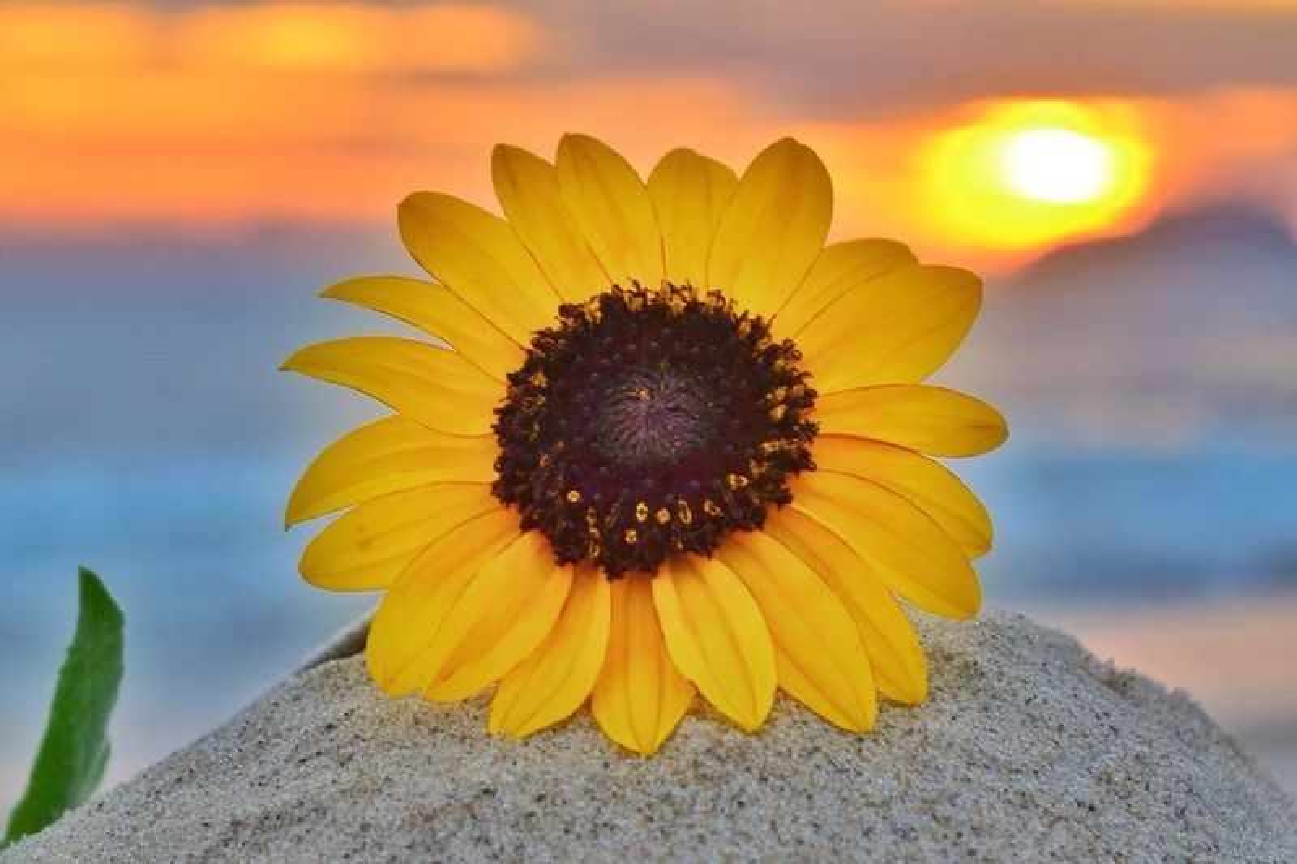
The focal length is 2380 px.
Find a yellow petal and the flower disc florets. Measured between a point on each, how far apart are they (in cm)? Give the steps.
Yellow petal: pixel (407, 380), depth: about 26.7 cm
Flower disc florets: pixel (650, 427), depth: about 25.9 cm
Difference across the image: about 2.8 cm
Depth difference = 26.7 - 25.9 = 0.8 cm
Distance = sqrt(difference across the image^2 + depth difference^2) = sqrt(2.8^2 + 0.8^2) = 2.9 cm
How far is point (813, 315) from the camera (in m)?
0.268
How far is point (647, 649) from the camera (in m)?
0.255
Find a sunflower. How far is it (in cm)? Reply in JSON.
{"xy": [650, 451], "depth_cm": 25.8}
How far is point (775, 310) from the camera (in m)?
0.269
